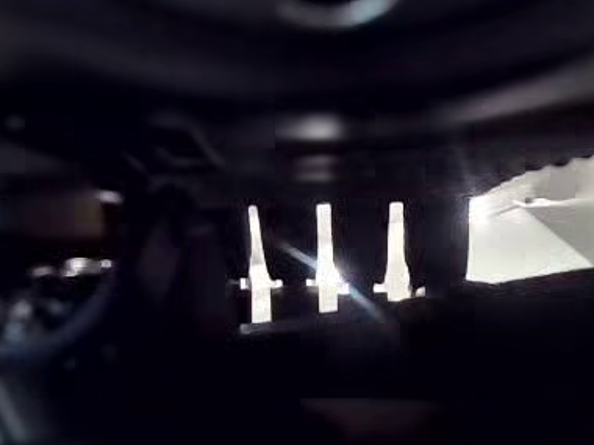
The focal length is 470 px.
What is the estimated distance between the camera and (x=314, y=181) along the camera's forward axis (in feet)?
0.207

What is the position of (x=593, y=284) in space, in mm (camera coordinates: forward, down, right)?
(68, 9, 42)

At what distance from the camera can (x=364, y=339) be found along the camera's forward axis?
6.1cm

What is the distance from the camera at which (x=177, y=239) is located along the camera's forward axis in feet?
0.192

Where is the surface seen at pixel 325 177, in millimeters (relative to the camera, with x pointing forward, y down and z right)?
(63, -6, 4)

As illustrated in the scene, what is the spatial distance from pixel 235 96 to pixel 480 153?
32 mm

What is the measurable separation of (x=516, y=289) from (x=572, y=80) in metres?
0.029

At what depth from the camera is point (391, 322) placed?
63mm

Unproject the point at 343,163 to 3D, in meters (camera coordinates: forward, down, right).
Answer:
(0.062, -0.007, 0.006)

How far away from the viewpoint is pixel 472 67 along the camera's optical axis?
5.7 cm

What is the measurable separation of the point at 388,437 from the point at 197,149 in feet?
0.144

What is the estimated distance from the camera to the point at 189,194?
0.062 m

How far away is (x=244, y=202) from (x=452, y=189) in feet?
0.097

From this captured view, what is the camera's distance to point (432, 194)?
0.068 m

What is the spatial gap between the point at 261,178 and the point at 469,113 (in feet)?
0.087

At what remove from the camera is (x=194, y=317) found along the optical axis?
6.1 centimetres

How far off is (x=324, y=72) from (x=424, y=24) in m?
0.012

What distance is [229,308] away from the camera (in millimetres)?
63
